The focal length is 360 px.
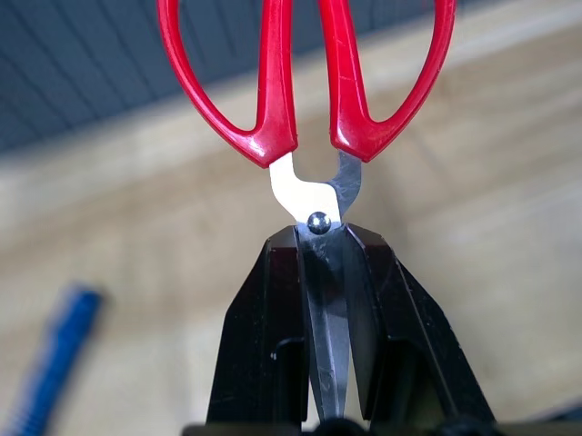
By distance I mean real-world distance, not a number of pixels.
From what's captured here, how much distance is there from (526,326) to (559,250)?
54 millimetres

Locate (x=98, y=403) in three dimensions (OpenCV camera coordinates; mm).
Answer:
(-113, 110, 209)

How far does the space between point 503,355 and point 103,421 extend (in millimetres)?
225

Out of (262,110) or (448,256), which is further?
(448,256)

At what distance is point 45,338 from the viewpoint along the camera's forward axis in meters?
0.236

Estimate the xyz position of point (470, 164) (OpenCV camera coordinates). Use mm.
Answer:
(127, -38, 251)

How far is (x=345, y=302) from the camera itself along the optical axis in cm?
9.7

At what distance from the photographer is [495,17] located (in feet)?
1.094

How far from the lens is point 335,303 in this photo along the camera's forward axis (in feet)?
0.319

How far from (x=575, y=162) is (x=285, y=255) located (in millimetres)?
252

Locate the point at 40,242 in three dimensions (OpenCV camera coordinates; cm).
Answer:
(-19.9, 1.9, 28.2)

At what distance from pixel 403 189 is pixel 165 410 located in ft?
0.666

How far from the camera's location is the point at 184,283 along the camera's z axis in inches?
9.49

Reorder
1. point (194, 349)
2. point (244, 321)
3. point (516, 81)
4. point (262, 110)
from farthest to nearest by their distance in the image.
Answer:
point (516, 81)
point (194, 349)
point (262, 110)
point (244, 321)

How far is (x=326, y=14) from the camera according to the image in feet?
0.315

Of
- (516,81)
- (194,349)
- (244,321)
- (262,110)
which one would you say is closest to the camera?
(244,321)

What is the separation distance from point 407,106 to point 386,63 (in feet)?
0.849

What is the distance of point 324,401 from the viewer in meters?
0.094

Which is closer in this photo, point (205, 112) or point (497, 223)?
point (205, 112)

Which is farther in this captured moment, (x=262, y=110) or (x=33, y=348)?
(x=33, y=348)

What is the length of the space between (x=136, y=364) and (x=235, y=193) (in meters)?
0.132

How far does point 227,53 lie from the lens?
300 mm

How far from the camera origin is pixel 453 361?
0.061 m
